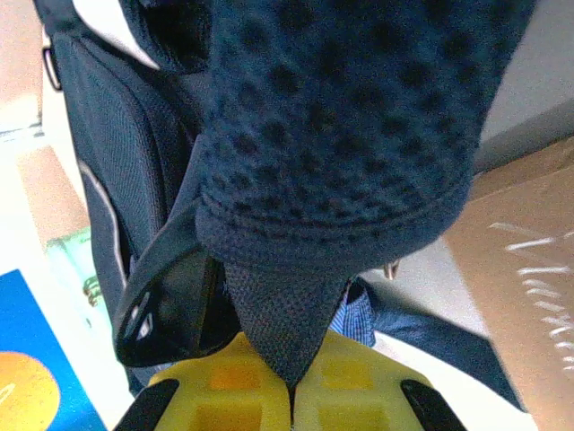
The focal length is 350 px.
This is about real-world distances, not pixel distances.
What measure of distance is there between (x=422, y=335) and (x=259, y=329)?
0.149 metres

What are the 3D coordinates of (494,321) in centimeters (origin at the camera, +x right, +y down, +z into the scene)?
(8.2, 4.1, 13.6)

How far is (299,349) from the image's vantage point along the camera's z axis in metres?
0.066

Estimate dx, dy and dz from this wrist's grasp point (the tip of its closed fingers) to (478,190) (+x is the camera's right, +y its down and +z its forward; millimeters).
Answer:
(69, -43, 33)

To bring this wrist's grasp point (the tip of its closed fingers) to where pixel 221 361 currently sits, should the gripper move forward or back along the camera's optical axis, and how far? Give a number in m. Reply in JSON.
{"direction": "back", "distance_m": 0.023}

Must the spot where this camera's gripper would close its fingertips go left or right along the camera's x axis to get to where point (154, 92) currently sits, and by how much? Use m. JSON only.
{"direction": "left", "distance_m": 0.066}

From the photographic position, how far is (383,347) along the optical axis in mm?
212

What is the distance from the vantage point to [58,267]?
1.576ft

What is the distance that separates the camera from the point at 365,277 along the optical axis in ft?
0.659

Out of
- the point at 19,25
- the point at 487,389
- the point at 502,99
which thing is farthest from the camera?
the point at 19,25

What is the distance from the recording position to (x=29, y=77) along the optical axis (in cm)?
55.4

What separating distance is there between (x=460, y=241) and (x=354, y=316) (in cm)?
7.8

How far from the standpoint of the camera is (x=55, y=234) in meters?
0.652

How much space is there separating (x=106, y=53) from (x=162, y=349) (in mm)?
161

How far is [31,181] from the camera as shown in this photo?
2.154 feet

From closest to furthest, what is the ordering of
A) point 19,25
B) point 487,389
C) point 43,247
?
point 487,389
point 19,25
point 43,247

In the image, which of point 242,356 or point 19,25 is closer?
point 242,356

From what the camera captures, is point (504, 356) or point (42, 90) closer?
point (504, 356)

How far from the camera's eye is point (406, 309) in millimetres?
188

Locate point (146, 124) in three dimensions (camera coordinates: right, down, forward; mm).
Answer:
(-67, -44, 169)

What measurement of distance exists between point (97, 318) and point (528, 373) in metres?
0.464

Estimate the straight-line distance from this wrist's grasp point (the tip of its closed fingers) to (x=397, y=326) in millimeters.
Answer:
122

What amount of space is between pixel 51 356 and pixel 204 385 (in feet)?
2.274

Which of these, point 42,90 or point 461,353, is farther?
point 42,90

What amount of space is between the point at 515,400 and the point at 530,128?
121mm

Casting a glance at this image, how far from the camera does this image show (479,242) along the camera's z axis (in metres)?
0.132

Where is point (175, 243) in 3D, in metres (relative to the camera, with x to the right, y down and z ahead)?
(-0.026, 0.007, 0.083)
